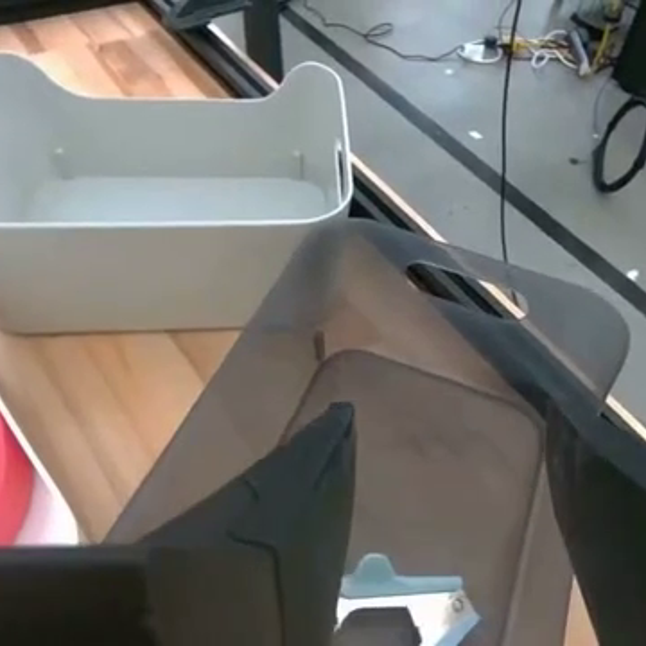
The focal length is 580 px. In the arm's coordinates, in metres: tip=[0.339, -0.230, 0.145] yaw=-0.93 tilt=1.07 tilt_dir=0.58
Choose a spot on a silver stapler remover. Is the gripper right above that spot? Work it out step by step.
Silver stapler remover: pixel (406, 602)
Going straight down, the gripper lands at: (387, 625)
Offset right in the picture ≈ 0.008 m
Offset up in the picture ≈ 0.009 m
Picture right, in the arm's axes = (cos(yaw), sin(yaw)) = (cos(-0.93), sin(-0.93)) = (0.598, -0.802)
Picture up, in the arm's axes = (-sin(yaw), cos(yaw)) = (0.802, 0.598)
Move = offset right · picture right + offset up · picture up = 0.008 · (0.598, -0.802) + 0.009 · (0.802, 0.598) = (0.012, -0.001) m
Goal = tip + move = (0.339, -0.230) + (0.012, -0.001) = (0.351, -0.231) m
Length of the move = √(0.012² + (-0.001)²) = 0.012 m
Lined up (within 0.02 m)? 0.012 < 0.02, so yes
